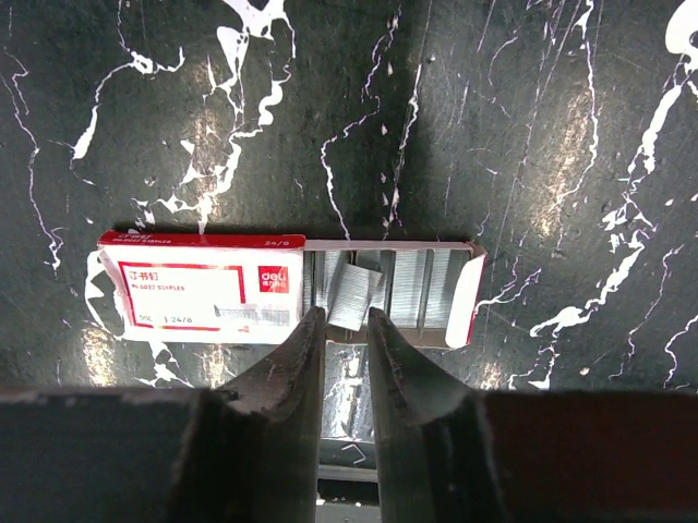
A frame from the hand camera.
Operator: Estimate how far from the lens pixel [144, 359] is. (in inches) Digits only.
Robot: 6.9
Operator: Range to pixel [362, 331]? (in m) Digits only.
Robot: 0.160
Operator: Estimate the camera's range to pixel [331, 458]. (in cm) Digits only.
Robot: 21.2
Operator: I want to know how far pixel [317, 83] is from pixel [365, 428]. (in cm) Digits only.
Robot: 14.4
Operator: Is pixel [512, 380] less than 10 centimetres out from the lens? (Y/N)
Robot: N
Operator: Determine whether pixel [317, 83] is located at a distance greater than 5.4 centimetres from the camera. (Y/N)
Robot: Y
